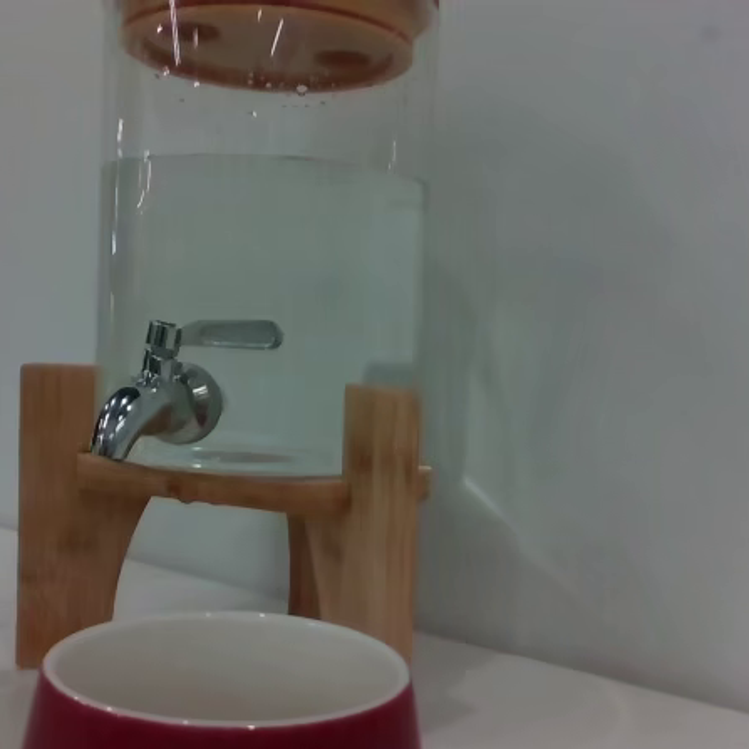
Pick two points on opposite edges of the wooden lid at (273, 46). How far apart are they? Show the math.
Real size ≈ 12.3 cm
Opposite edges: (126, 46), (413, 46)
Size in pixels = 413 − 126 = 287 px
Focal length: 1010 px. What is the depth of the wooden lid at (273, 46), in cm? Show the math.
Depth = focal length × real size / size in pixels = 1010 × 12.3 / 287 = 43.3 cm
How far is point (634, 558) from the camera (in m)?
0.508
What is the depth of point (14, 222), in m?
0.790
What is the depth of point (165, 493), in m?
0.432
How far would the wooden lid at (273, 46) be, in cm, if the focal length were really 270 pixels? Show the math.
Depth = focal length × real size / size in pixels = 270 × 12.3 / 287 = 11.6 cm
